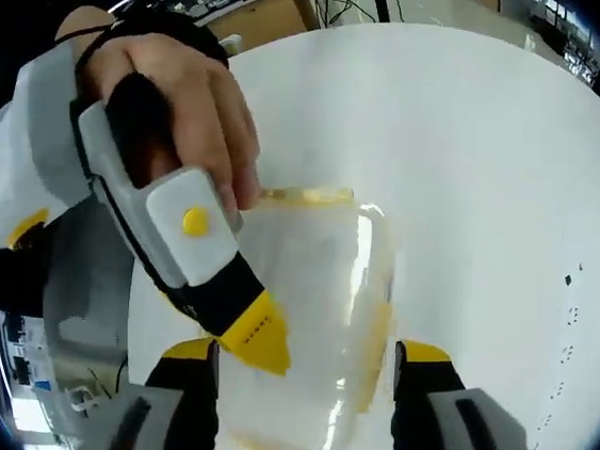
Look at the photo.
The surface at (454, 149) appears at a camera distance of eighteen centimetres.
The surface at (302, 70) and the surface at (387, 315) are thirty-six centimetres apart.
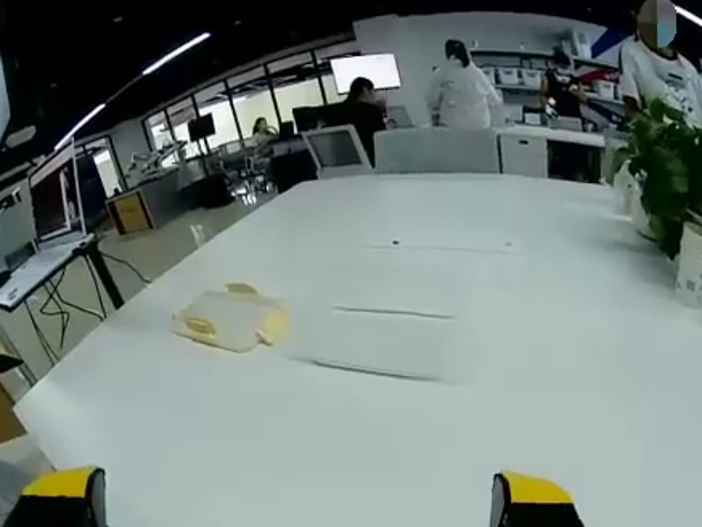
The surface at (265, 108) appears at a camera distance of five hundred twenty centimetres.
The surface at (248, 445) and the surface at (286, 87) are five hundred seventy-nine centimetres apart.
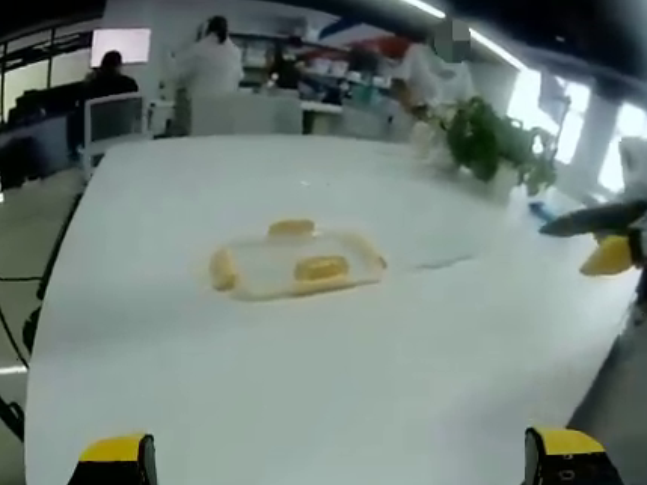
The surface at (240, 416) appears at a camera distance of nineteen centimetres.
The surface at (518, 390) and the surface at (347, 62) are five hundred thirteen centimetres apart.
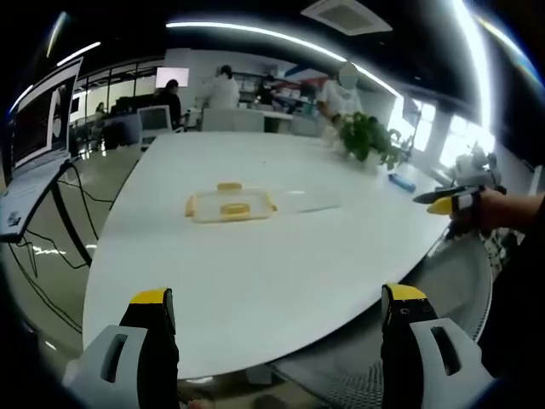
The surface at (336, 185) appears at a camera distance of sixty-two centimetres.
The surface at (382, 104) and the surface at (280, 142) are five hundred twenty-one centimetres apart.
